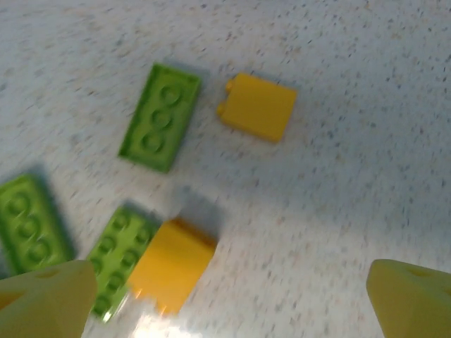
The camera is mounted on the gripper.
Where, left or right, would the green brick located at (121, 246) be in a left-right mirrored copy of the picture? Right.
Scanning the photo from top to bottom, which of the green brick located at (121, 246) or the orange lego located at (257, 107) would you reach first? The orange lego.
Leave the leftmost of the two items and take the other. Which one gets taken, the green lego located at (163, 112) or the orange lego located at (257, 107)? The orange lego.
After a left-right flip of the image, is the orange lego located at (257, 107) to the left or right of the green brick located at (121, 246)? Left.
